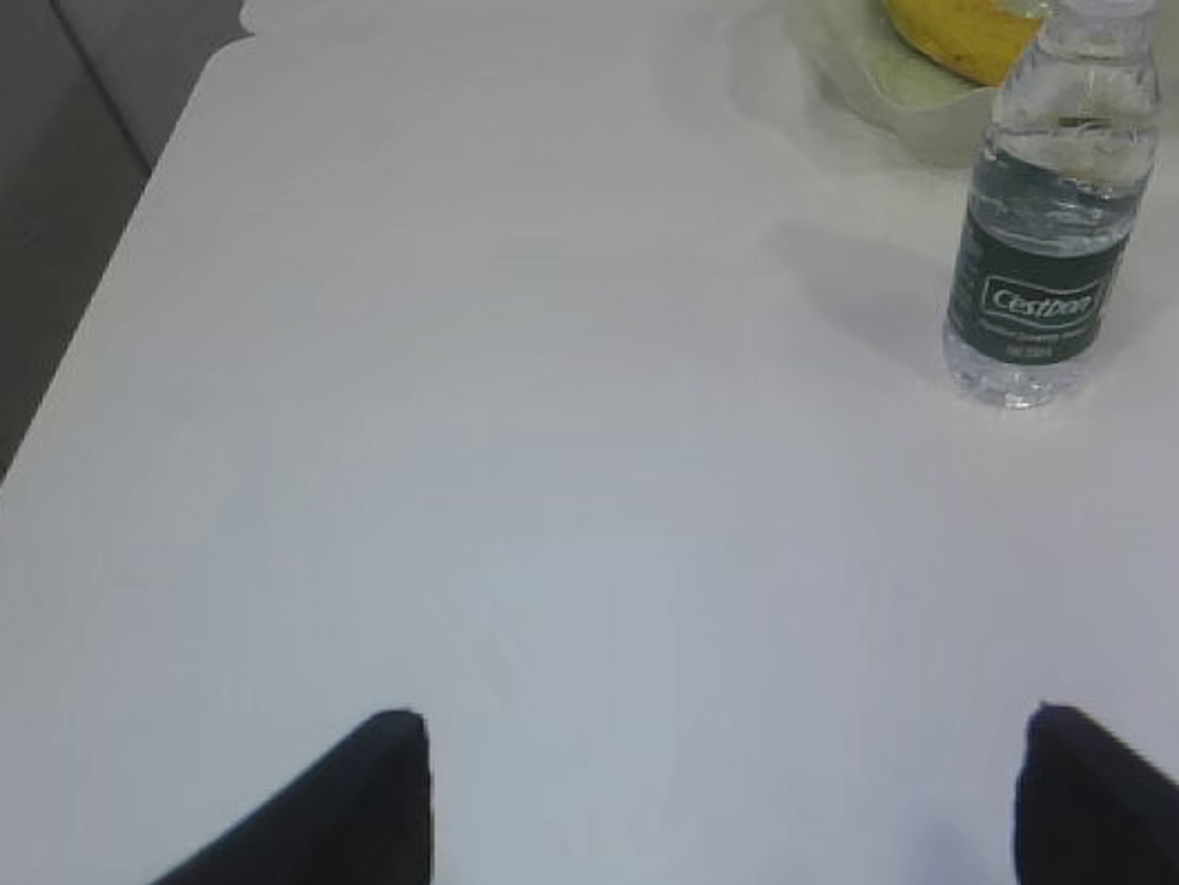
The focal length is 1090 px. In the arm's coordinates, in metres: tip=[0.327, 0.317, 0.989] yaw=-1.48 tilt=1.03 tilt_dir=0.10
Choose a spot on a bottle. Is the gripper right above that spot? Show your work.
Bottle: at (1070, 139)
Going straight down, the gripper lands: below the picture
Gap right in the picture ≈ 0.113 m
Gap up in the picture ≈ 0.261 m
Picture right, in the arm's axes = (cos(yaw), sin(yaw)) = (cos(-1.48), sin(-1.48)) = (0.091, -0.996)
Picture up, in the arm's axes = (-sin(yaw), cos(yaw)) = (0.996, 0.091)
Move = gap right × picture right + gap up × picture up = 0.113 × (0.091, -0.996) + 0.261 × (0.996, 0.091) = (0.270, -0.089) m
New position = tip + move = (0.327, 0.317) + (0.270, -0.089) = (0.597, 0.228) m
Distance to move = √(0.270² + (-0.089)²) = 0.284 m
Lined up (within 0.02 m)? 0.284 ≥ 0.02, so no
